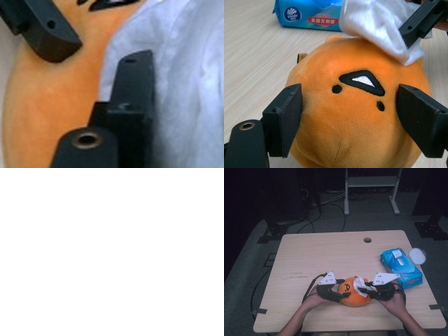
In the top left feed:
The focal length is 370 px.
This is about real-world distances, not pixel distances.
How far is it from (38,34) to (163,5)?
0.157ft

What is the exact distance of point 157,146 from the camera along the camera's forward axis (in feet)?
0.272

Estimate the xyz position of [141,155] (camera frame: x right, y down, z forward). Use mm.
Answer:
(6, 14, 72)

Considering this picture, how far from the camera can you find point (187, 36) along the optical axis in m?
0.092

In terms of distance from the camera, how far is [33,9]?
128mm

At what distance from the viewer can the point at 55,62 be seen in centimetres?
13.1

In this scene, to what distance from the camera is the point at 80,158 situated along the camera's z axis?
0.063 m

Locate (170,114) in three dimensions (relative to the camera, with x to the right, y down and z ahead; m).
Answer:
(0.014, 0.007, 0.085)

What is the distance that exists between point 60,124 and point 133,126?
39 mm

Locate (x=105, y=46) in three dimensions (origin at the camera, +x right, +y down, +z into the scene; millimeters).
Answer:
(-2, -12, 119)

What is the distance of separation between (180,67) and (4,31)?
19.4cm

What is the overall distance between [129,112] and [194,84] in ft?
0.082

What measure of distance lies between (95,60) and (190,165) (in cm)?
5.1

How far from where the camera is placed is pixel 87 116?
10.4cm

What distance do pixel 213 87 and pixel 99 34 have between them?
5.6 centimetres

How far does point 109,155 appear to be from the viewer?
0.207 ft

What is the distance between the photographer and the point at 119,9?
137mm

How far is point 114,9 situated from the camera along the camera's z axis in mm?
138
